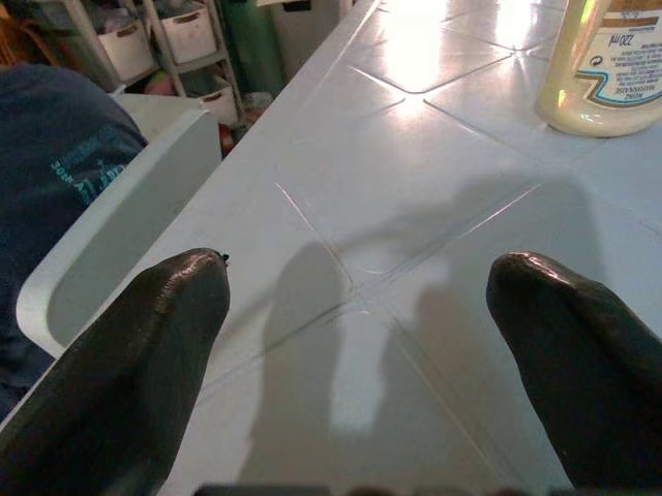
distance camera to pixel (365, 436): 11.8 cm.
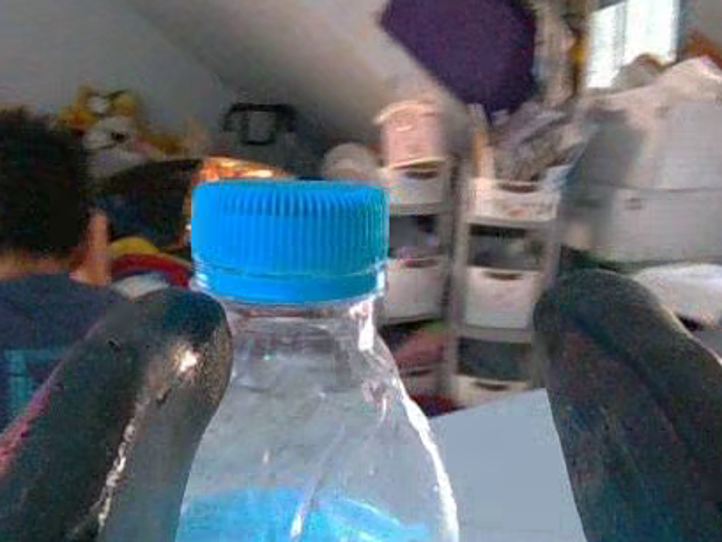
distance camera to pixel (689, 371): 6.9 cm.
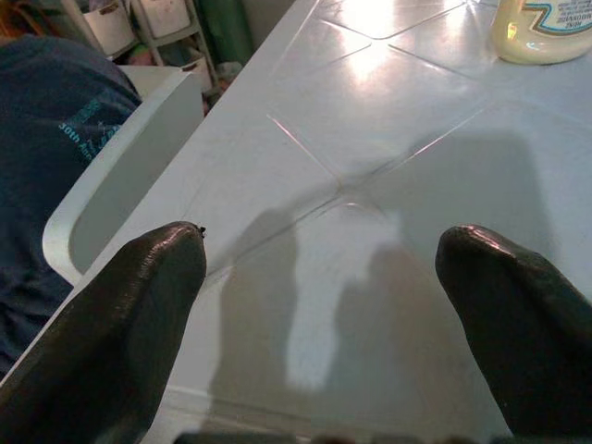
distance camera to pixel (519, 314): 7.1 cm.
